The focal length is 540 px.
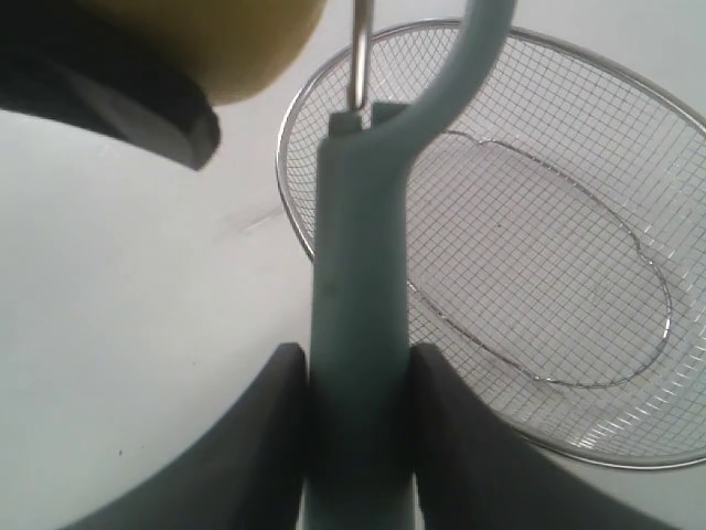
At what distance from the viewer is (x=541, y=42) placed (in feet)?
1.15

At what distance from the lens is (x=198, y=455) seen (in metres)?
0.08

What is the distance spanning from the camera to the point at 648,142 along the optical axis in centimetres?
34.2

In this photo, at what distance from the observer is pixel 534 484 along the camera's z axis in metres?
0.07

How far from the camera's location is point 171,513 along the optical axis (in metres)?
0.06

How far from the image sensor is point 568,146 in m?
0.37

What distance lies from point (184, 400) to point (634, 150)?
32.9cm

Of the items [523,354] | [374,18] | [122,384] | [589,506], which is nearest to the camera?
[589,506]

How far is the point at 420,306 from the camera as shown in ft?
1.13

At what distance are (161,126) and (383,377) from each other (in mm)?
60

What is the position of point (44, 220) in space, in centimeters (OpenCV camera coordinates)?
(-24.1, -1.7, 43.2)

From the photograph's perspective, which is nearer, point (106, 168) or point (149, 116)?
point (149, 116)

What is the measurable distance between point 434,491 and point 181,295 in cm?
32.2

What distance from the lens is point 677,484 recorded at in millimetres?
289

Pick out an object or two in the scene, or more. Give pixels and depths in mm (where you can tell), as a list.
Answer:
- basket (527,97): 376 mm
- lemon (215,45)
- peeler (364,277): 104 mm

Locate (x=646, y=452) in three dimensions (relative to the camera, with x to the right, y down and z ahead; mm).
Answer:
(137, 97, 254)

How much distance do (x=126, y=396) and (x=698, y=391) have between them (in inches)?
13.18

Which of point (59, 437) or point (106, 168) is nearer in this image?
point (59, 437)
